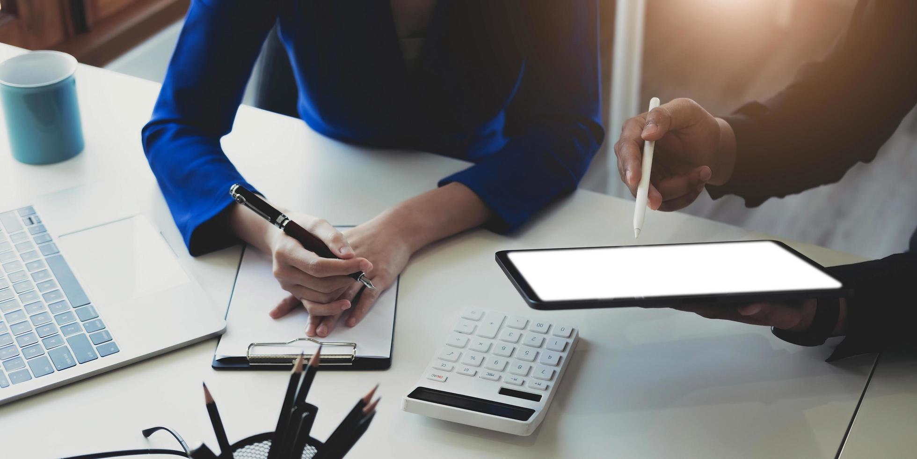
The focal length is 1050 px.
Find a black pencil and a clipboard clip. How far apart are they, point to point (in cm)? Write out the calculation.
Black pencil: pixel (216, 421), depth ≈ 63.5 cm
Clipboard clip: pixel (293, 356), depth ≈ 80.3 cm
Difference in the image plane ≈ 2.7 cm
Depth difference = 80.3 - 63.5 = 16.8 cm
Distance = √(difference in the image plane² + depth difference²) = √(2.7² + 16.8²) = 17.0 cm
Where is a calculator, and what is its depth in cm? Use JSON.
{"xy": [495, 371], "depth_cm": 79.7}
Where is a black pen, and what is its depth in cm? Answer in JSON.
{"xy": [288, 226], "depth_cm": 85.6}
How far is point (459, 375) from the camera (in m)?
0.79
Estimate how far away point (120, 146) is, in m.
1.09
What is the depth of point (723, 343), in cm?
85.8
